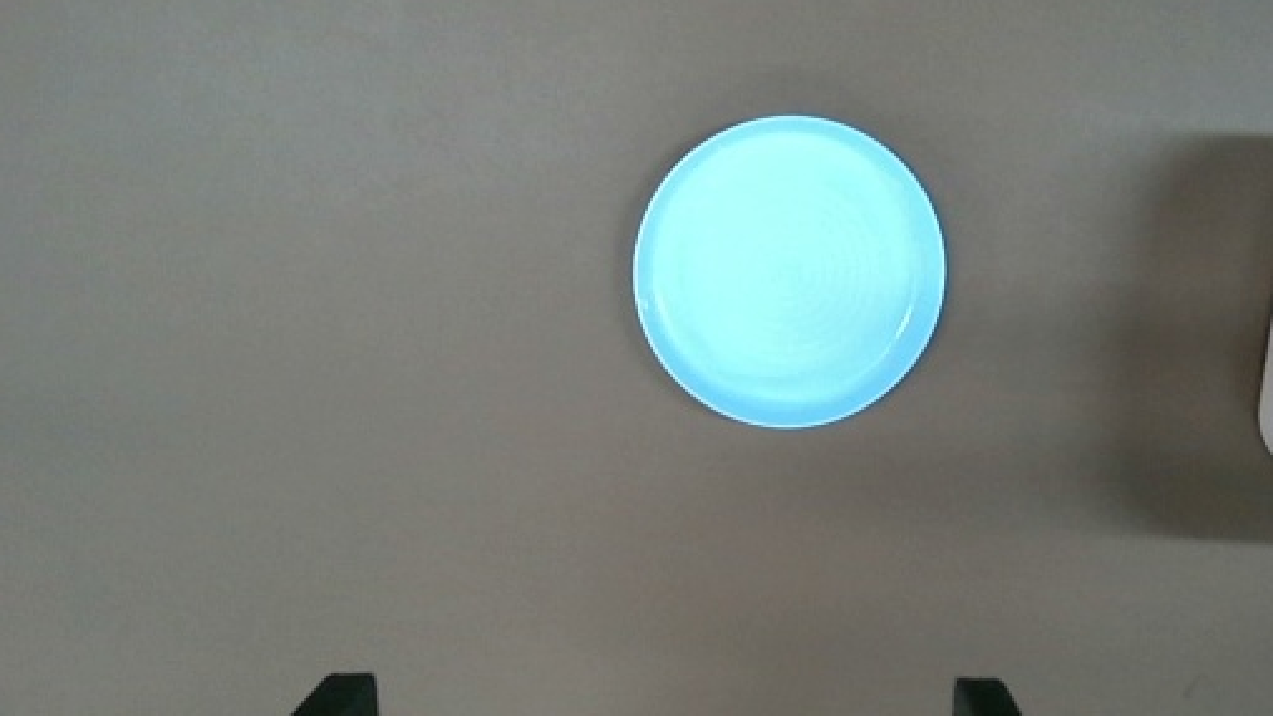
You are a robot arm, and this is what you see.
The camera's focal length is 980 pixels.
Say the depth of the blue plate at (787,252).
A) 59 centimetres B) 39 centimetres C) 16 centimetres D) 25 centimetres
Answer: A)
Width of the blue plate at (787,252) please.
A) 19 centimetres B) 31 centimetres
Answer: A)
